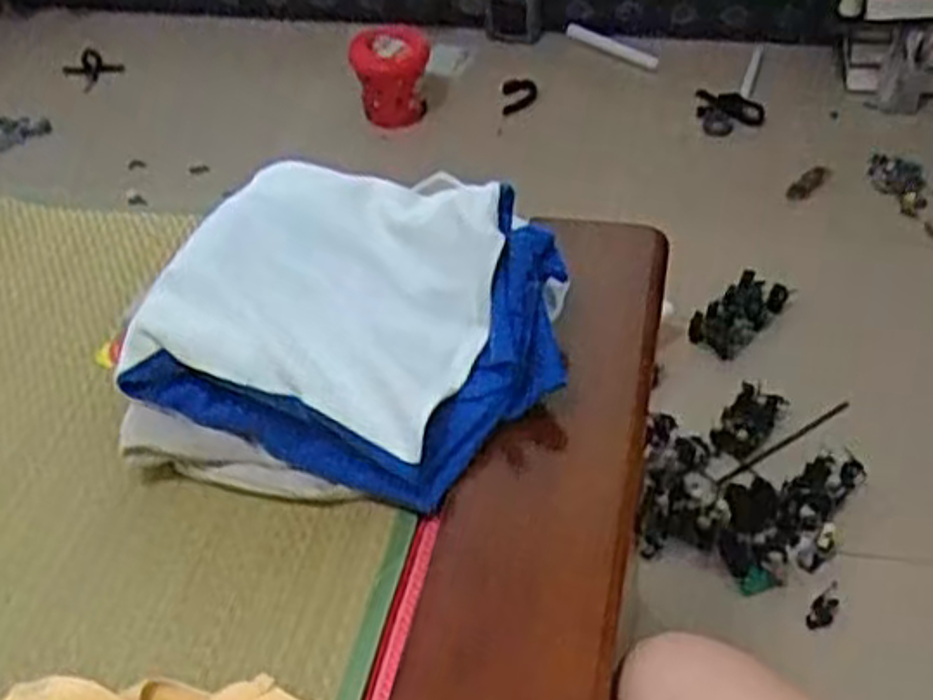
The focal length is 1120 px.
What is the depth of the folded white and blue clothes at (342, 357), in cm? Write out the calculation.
Endpoints: (114, 371), (567, 368)
Physical span: about 30.7 cm
Span in the image = sqrt((567 - 114)^2 + (371 - 368)^2) = 453 px
Distance from the camera = focal length * physical span / span in the image = 1120 * 30.7 / 453 = 75.9 cm
